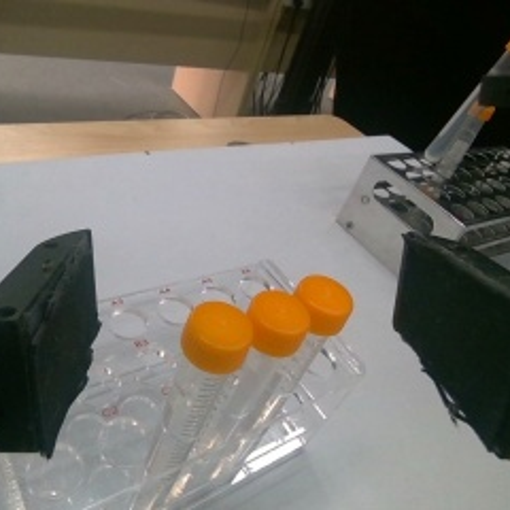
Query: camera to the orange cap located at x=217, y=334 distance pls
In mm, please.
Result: Around 136 millimeters.
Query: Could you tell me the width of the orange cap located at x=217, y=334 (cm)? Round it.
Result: Around 2 centimeters.
